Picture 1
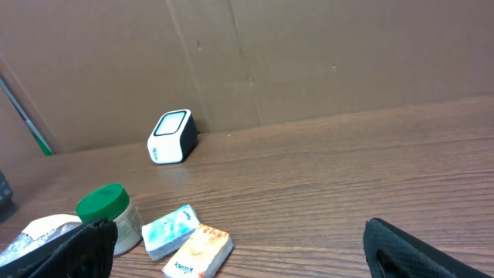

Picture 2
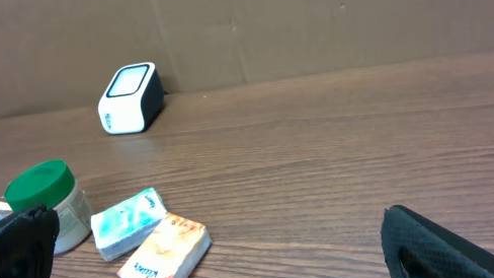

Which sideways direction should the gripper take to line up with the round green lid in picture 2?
left
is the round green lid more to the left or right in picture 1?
left
